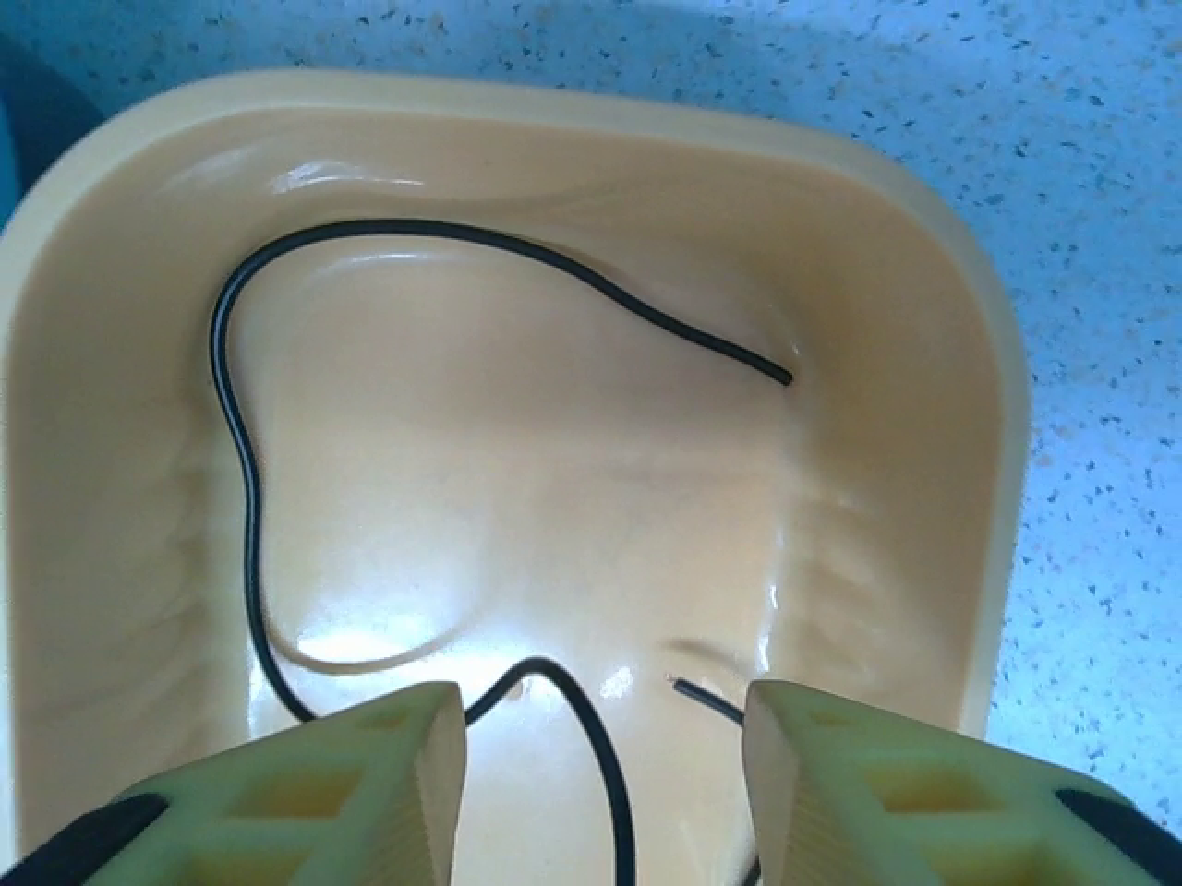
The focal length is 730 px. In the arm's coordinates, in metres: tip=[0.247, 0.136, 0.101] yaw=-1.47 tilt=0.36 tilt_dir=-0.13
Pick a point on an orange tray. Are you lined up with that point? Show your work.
Orange tray: at (933, 480)
Going straight down, the gripper lands at: (572, 553)
Gap right in the image ≈ 0.067 m
Gap up in the image ≈ 0.022 m
Image right, in the arm's axes = (cos(yaw), sin(yaw)) = (cos(-1.47), sin(-1.47)) = (0.101, -0.995)
Image up, in the arm's axes = (-sin(yaw), cos(yaw)) = (0.995, 0.101)
Move = gap right × image right + gap up × image up = 0.067 × (0.101, -0.995) + 0.022 × (0.995, 0.101) = (0.029, -0.064) m
New position = tip + move = (0.247, 0.136) + (0.029, -0.064) = (0.276, 0.072) m
Distance to move = √(0.029² + (-0.064)²) = 0.070 m
Lined up (within 0.02 m)? 0.070 ≥ 0.02, so no
